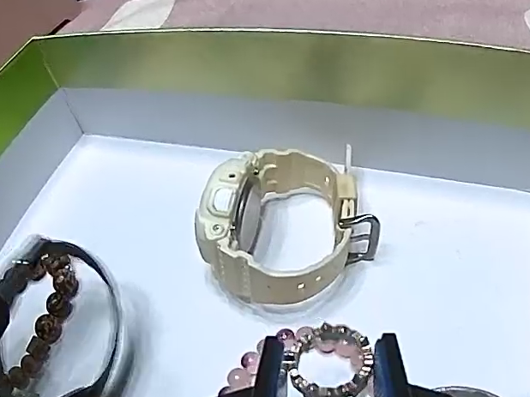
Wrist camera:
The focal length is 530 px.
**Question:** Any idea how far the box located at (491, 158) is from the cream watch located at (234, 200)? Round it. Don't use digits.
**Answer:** four inches

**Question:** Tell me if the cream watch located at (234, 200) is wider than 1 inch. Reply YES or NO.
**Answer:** YES

